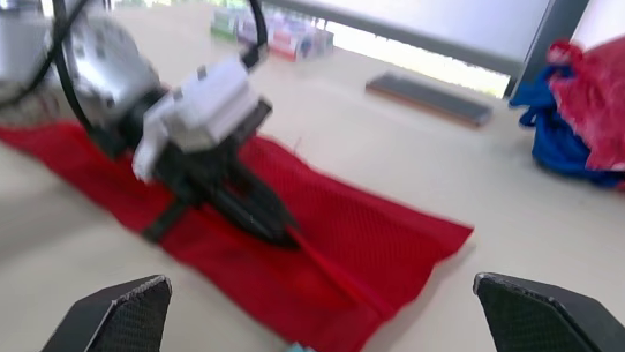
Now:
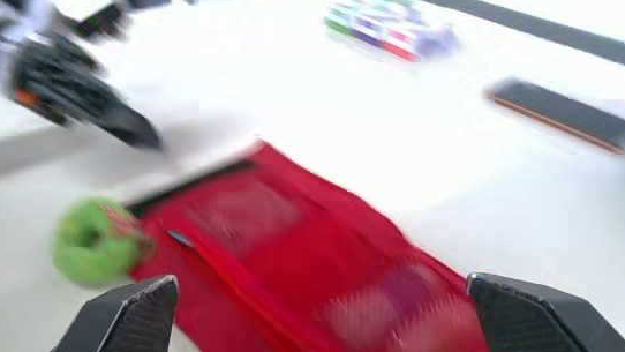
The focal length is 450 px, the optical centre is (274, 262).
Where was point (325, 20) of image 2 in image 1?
[211, 29]
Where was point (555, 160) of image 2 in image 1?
[428, 136]
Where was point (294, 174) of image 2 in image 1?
hidden
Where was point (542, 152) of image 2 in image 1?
[417, 130]
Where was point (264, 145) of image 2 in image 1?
hidden
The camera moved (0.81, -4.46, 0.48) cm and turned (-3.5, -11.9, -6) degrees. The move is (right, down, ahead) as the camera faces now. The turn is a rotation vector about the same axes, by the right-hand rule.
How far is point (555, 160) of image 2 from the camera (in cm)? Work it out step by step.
Match in image 1: (428, 136)
Lens distortion: small
Without the rotation = (428, 136) rotated by (3.5, 11.9, 6) degrees = (563, 115)
Disparity in y = 115 − 160 = -45 px
Pixels from centre = 115 − 262 = -147 px
Depth = (focal length × move down − pixels from centre × move ahead) / disparity = (450 × (-4.46) − (-147) × 0.48) / (-45) = (-2007 − (-70.56)) / (-45) = -1936.44 / (-45) = 43.0 cm
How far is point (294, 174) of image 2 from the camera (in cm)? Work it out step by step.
Match in image 1: hidden, so can't triangulate
Depth ≈ 38.4 cm
